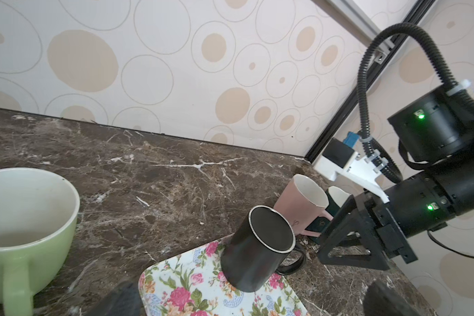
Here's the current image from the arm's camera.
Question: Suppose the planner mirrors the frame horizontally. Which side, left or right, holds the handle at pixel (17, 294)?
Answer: right

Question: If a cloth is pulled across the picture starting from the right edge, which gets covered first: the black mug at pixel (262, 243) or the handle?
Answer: the black mug

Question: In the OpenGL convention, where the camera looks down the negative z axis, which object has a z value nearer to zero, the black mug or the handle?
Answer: the handle

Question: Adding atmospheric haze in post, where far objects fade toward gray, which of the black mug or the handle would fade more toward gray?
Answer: the black mug

